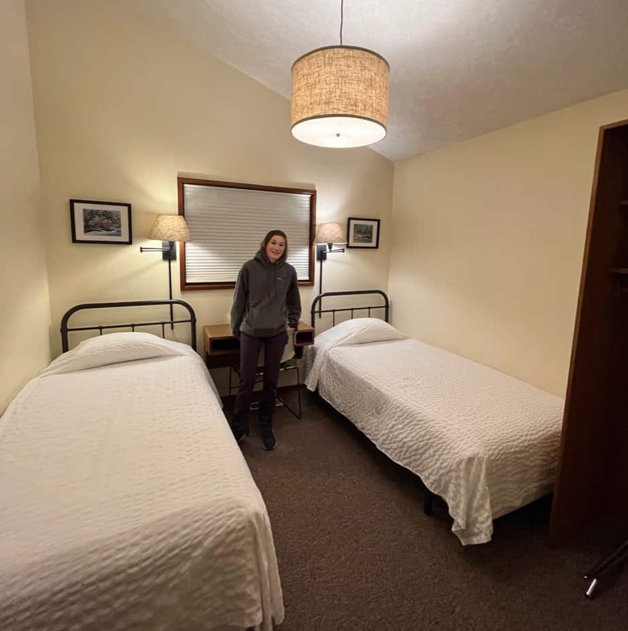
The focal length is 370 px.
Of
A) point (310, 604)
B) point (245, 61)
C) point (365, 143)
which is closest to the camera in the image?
point (310, 604)

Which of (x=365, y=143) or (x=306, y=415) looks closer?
(x=365, y=143)

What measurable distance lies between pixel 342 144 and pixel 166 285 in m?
1.92

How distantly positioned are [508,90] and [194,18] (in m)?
2.16

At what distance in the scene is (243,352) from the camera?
265cm

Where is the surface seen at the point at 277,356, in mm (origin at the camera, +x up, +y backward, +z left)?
(-303, -2713, 268)

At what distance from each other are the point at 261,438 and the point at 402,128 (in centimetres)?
276

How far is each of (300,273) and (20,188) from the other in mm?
2118

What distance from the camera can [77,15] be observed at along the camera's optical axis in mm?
2531

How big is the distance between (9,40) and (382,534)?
343 centimetres

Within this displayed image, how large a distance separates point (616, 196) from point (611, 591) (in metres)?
1.71

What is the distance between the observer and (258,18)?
7.60ft

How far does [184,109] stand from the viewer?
291cm

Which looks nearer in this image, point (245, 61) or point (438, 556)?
point (438, 556)

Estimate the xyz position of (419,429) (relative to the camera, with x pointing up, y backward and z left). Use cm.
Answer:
(-63, -202, -58)

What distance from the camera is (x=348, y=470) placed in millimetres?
2436

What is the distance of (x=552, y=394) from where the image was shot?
237 centimetres

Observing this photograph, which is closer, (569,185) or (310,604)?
(310,604)

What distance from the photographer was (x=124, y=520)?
113cm

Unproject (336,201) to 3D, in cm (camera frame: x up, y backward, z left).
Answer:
(111, -357, -22)

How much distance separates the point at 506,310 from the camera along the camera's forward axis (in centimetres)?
277

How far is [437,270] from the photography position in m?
3.38

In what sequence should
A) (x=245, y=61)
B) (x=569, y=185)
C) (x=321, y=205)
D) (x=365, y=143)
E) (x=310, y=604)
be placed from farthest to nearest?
(x=321, y=205) → (x=245, y=61) → (x=569, y=185) → (x=365, y=143) → (x=310, y=604)
